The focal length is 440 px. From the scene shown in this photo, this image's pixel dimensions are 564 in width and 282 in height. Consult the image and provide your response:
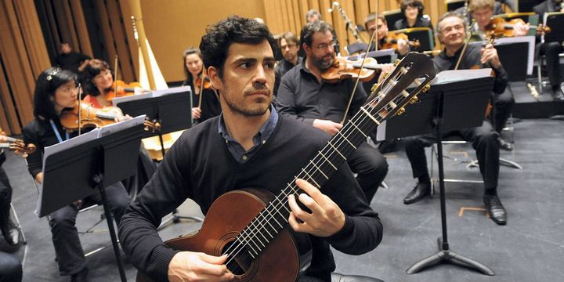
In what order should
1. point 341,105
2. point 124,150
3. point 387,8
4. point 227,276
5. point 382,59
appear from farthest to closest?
point 387,8 > point 382,59 > point 341,105 > point 124,150 > point 227,276

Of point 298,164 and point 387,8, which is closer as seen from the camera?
point 298,164

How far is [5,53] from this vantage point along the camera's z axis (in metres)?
8.53

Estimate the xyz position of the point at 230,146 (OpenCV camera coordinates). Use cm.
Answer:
(-18, 2, 157)

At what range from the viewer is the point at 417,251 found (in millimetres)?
2875

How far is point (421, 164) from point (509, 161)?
0.98m

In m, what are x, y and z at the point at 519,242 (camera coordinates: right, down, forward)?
(1.51, 0.65, 2.79)

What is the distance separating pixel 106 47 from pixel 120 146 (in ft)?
30.1

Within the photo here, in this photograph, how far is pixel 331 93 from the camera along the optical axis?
3438 millimetres

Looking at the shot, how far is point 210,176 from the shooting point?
1572 millimetres

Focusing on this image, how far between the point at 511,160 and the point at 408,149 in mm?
1183

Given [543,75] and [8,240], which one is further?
[543,75]

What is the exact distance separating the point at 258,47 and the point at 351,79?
2062 millimetres

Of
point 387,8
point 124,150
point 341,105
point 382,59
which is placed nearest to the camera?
point 124,150

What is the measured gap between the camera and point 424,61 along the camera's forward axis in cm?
135

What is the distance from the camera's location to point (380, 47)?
5609 millimetres

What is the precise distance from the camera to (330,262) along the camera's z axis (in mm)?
1538

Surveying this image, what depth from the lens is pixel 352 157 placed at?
3.16 m

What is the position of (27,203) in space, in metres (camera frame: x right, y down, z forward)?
(-2.81, 0.69, 4.84)

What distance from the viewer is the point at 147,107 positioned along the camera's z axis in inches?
136

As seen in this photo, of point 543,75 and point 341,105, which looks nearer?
point 341,105

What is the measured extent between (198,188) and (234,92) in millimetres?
387

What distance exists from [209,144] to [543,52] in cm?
528
